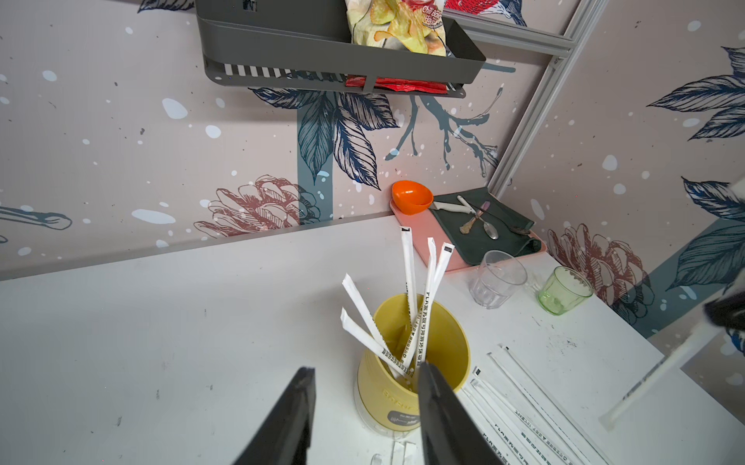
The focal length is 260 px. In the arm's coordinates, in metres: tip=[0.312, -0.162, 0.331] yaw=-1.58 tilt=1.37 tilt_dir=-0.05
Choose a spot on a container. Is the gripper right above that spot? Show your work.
Container: pixel (389, 401)
Where the gripper would land: below the image
Error right in the image: about 0.057 m
Error up in the image: about 0.066 m
Image right, in the arm's axes = (cos(yaw), sin(yaw)) = (cos(-1.58), sin(-1.58)) = (-0.009, -1.000)
Image up, in the arm's axes = (-sin(yaw), cos(yaw)) = (1.000, -0.009)
Move = error right * image right + error up * image up = 0.057 * (-0.009, -1.000) + 0.066 * (1.000, -0.009) = (0.065, -0.058) m
Target = tip + move = (0.312, -0.162) + (0.065, -0.058) = (0.377, -0.220) m
Distance to move = sqrt(0.065^2 + (-0.058)^2) = 0.087 m
Lined up (within 0.02 m)? 0.087 >= 0.02, so no
